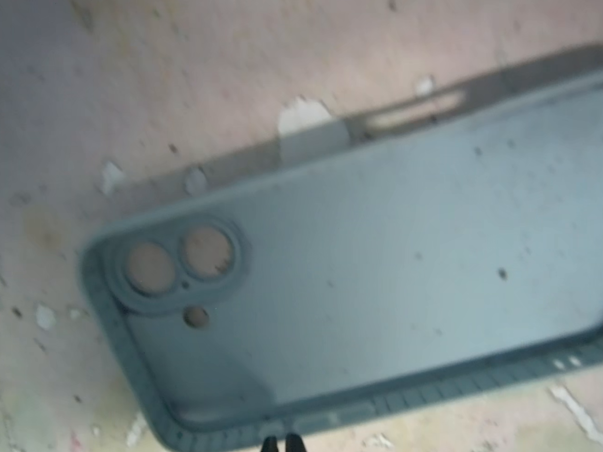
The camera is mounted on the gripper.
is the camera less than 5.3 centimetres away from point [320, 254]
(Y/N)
N
